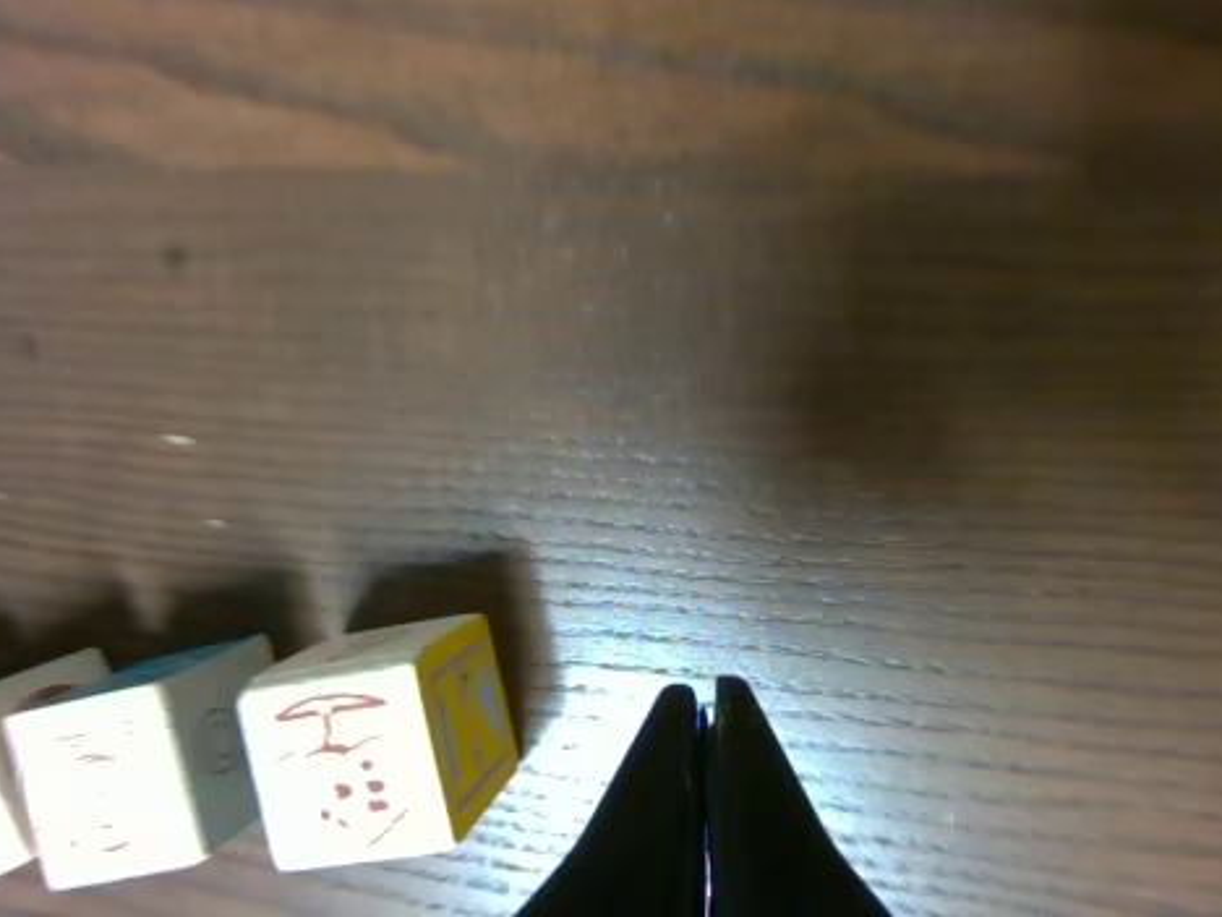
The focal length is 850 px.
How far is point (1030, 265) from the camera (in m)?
0.138
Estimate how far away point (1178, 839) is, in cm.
13.9
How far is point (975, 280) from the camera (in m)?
0.139
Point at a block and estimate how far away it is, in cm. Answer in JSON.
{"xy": [374, 722], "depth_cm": 12.7}
